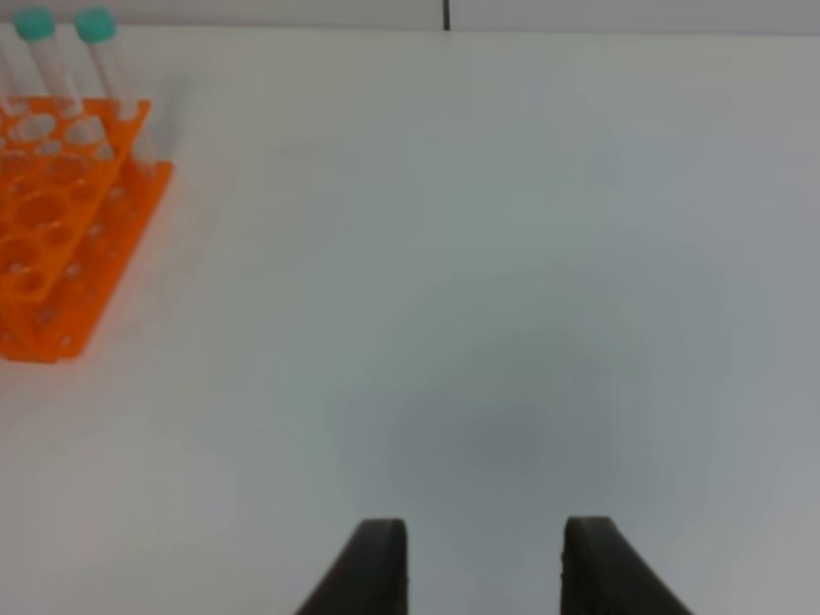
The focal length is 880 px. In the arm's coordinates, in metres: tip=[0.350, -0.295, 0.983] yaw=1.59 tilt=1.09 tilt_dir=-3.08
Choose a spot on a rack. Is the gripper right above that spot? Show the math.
Rack: pixel (50, 220)
Going straight down, the gripper lands: below the image
Error right in the image ≈ -0.217 m
Error up in the image ≈ 0.289 m
Image right, in the arm's axes = (cos(yaw), sin(yaw)) = (cos(1.59), sin(1.59)) = (-0.019, 1.000)
Image up, in the arm's axes = (-sin(yaw), cos(yaw)) = (-1.000, -0.019)
Move = error right * image right + error up * image up = -0.217 * (-0.019, 1.000) + 0.289 * (-1.000, -0.019) = (-0.285, -0.222) m
New position = tip + move = (0.350, -0.295) + (-0.285, -0.222) = (0.065, -0.517) m
Length of the move = sqrt((-0.285)^2 + (-0.222)^2) = 0.361 m
Lined up (within 0.02 m)? 0.361 >= 0.02, so no
